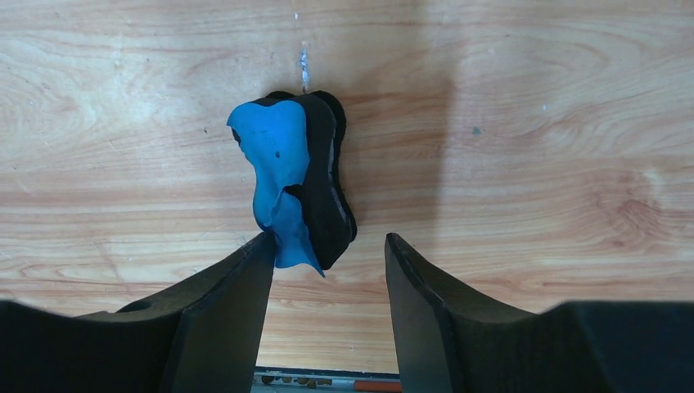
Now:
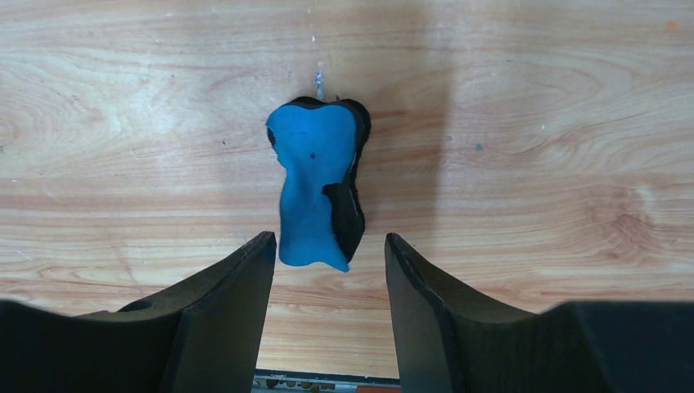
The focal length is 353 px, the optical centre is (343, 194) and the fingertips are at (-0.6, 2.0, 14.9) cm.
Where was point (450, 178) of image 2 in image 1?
[446, 164]
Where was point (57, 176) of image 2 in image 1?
[32, 170]
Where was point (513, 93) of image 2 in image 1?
[512, 72]
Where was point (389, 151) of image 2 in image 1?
[382, 136]
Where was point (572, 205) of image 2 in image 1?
[576, 190]
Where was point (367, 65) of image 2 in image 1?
[354, 43]
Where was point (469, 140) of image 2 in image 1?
[465, 123]
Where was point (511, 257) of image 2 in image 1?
[511, 247]
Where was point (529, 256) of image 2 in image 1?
[530, 245]
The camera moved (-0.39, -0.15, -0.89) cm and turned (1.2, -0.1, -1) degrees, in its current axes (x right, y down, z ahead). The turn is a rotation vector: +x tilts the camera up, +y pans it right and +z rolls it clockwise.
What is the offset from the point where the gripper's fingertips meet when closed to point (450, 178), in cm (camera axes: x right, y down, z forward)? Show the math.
Same point in image 1: (446, 164)
Lens distortion: small
Without the rotation = (446, 164) rotated by (-1.2, 0.1, 1) degrees = (447, 173)
Parallax in y = 173 - 178 = -5 px, too small to triangulate
Depth ≈ 15.7 cm
Right of the camera = (x - centre x) * depth / focal length = (450 - 343) * 15.7 / 353 = 4.8 cm
Down from the camera = (y - centre y) * depth / focal length = (178 - 194) * 15.7 / 353 = -0.7 cm
From the fingertips = (right, down, depth) - fingertips = (4.8, -0.7, 15.7) - (-0.6, 2.0, 14.9) = (5.4, -2.7, 0.8) cm
Is that point where the fingertips would close? no
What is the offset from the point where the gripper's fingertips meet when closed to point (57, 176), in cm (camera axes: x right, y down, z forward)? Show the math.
Same point in image 1: (32, 170)
Lens distortion: small
Without the rotation = (32, 170) rotated by (-1.2, 0.1, 1) degrees = (34, 172)
Parallax in x = 34 - 57 = -23 px
Pixels from centre = 34 - 343 = -309 px
Depth = (focal length * move right - pixels from centre * move ahead) / parallax = (353 * (-0.39) - (-309) * (-0.89)) / (-23) = (-137.67 - 275.01) / (-23) = -412.68 / (-23) = 17.9 cm
Right of the camera ≈ -14.7 cm
Down from the camera ≈ -0.9 cm
From the fingertips = (right, down, depth) - fingertips = (-14.7, -0.9, 17.9) - (-0.6, 2.0, 14.9) = (-14.1, -2.9, 3.0) cm
Is that point where the fingertips would close? no
